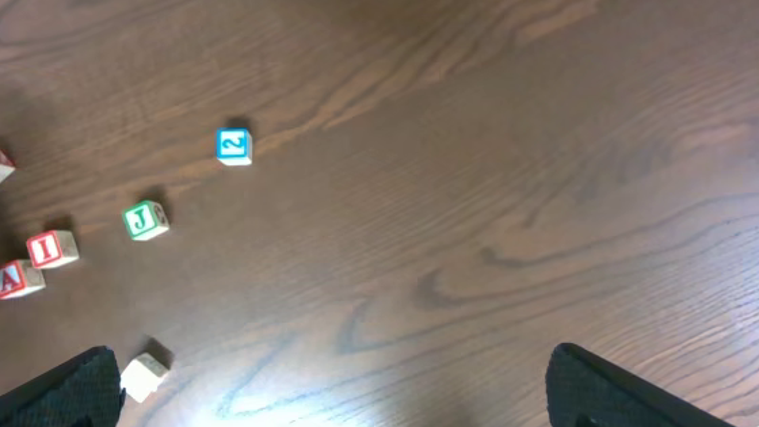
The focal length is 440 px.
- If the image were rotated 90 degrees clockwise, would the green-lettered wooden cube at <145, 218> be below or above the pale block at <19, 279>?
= below
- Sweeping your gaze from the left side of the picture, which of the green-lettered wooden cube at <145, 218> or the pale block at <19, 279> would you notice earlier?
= the pale block
